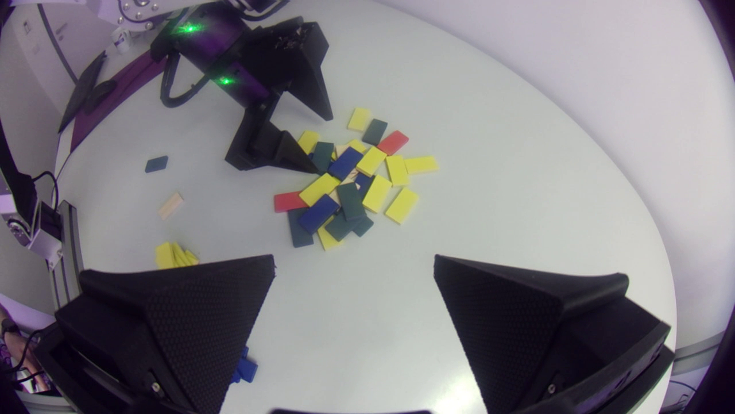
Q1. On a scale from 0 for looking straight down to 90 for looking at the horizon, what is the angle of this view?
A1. 26 degrees.

